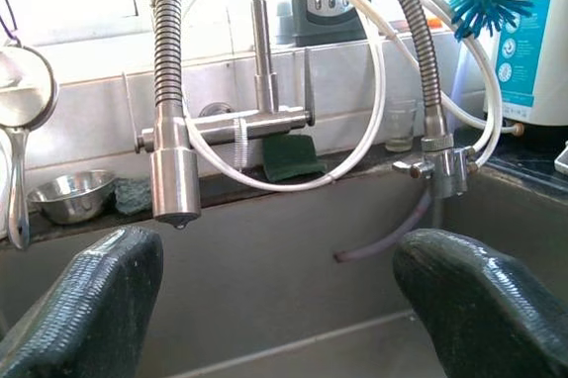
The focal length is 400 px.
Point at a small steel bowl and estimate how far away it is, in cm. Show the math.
Location: (73, 198)
Endpoints: (36, 206), (113, 190)
Apparent size = √((113 − 36)² + (206 − 190)²) = 79 px
Real size ≈ 7.2 cm
Distance from the camera = focal length × real size ÷ apparent size = 400 × 7.2 ÷ 79 = 36.5 cm
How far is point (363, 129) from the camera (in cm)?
47.5
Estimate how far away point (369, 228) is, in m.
0.458
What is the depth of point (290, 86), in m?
0.422
